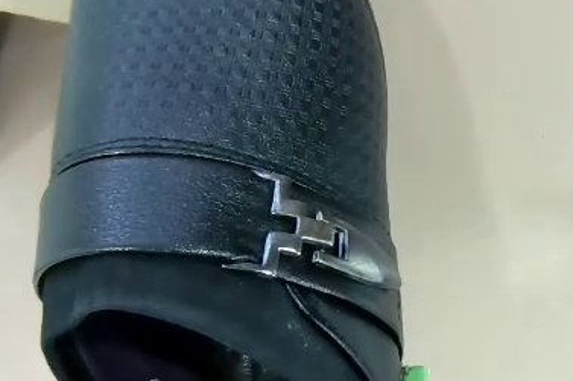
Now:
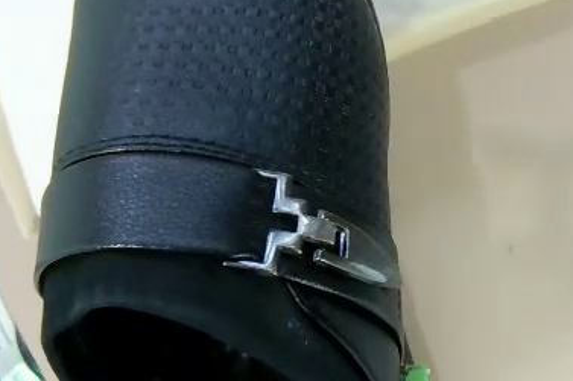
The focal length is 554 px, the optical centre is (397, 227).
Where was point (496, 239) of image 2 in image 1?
hidden
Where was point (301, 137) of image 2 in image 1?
on the gripper
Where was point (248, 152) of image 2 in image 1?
on the gripper
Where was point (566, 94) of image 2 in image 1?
out of view
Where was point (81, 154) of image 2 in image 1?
on the gripper
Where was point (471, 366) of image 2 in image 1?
hidden
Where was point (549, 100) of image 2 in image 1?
out of view
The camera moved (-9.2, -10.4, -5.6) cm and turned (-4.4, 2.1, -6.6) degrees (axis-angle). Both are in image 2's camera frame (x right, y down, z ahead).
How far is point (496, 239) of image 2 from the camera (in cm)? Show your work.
Same point in image 1: hidden, so can't triangulate
Estimated depth: about 36.1 cm
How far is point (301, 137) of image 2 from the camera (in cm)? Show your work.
Same point in image 1: it moves with the camera, so can't triangulate
Estimated depth: about 11.1 cm
